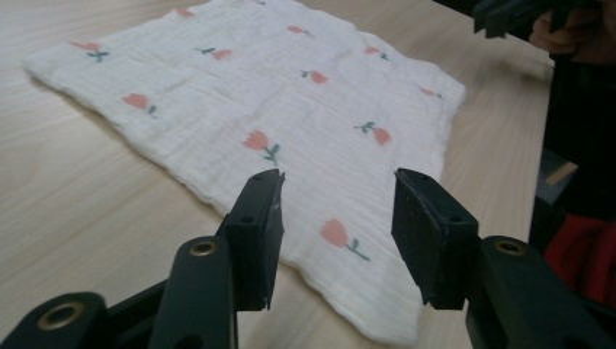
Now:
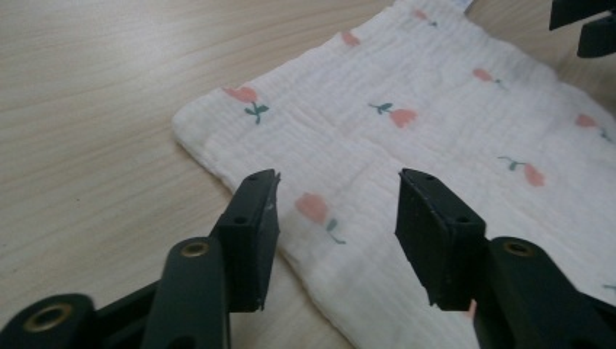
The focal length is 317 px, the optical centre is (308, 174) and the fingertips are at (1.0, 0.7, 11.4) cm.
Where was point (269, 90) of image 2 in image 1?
[111, 44]
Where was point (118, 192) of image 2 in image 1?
out of view
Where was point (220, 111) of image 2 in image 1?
[66, 54]
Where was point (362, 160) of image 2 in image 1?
[183, 77]
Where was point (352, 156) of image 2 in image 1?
[176, 76]
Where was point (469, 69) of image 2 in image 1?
[285, 26]
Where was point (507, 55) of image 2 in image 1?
[319, 18]
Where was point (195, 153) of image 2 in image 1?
[44, 79]
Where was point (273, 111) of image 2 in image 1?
[114, 55]
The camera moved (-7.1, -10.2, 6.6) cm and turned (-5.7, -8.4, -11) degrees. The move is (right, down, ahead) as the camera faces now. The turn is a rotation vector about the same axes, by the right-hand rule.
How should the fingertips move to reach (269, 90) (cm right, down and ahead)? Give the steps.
Match in image 1: (111, 44)
Lens distortion: small
Corrected for the turn = (111, 44) rotated by (5.7, 8.4, 11) degrees = (192, -14)
Parallax in y = -14 - 90 = -104 px
Pixels from centre = -14 - 174 = -188 px
Depth = (focal length * move down - pixels from centre * move ahead) / parallax = (317 * (-10.2) - (-188) * 6.6) / (-104) = (-3233.4 - (-1240.8)) / (-104) = -1992.6 / (-104) = 19.2 cm
Right of the camera = (x - centre x) * depth / focal length = (269 - 308) * 19.2 / 317 = -2.4 cm
Down from the camera = (y - centre y) * depth / focal length = (90 - 174) * 19.2 / 317 = -5.1 cm
From the fingertips = (right, down, depth) - fingertips = (-2.4, -5.1, 19.2) - (1.0, 0.7, 11.4) = (-3.4, -5.8, 7.8) cm
Between the fingers? no
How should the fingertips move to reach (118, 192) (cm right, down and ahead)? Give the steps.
Match in image 1: out of view, so can't triangulate
Depth: about 13.3 cm
Right of the camera = (x - centre x) * depth / focal length = (118 - 308) * 13.3 / 317 = -8.0 cm
Down from the camera = (y - centre y) * depth / focal length = (192 - 174) * 13.3 / 317 = 0.8 cm
From the fingertips = (right, down, depth) - fingertips = (-8.0, 0.8, 13.3) - (1.0, 0.7, 11.4) = (-9.0, 0.1, 1.9) cm
Between the fingers? no
